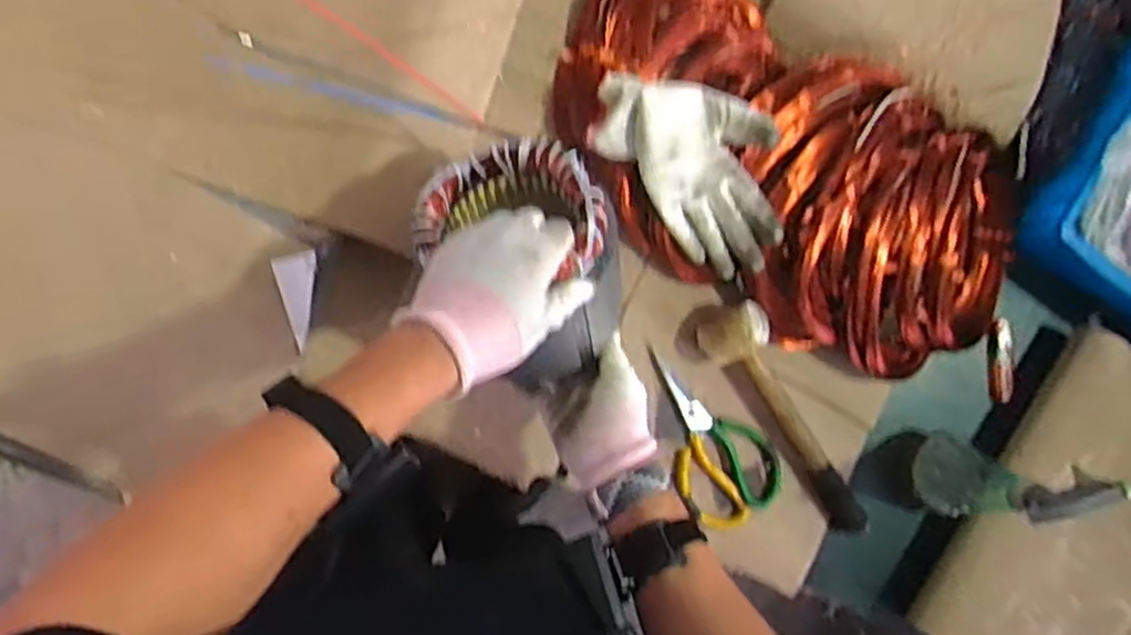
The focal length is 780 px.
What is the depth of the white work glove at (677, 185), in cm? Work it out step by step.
Edge pixels: (599, 84), (763, 267)
Actual size ≈ 22.2 cm
Size in pixels = √((763 - 599)² + (267 - 84)²) = 246 px
Distance = focal length × actual size / size in pixels = 780 × 22.2 / 246 = 70.4 cm
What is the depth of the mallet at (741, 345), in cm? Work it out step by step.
Edge pixels: (702, 307), (866, 530)
Actual size ≈ 26.5 cm
Size in pixels = √((866 - 702)² + (530 - 307)²) = 277 px
Distance = focal length × actual size / size in pixels = 780 × 26.5 / 277 = 74.6 cm
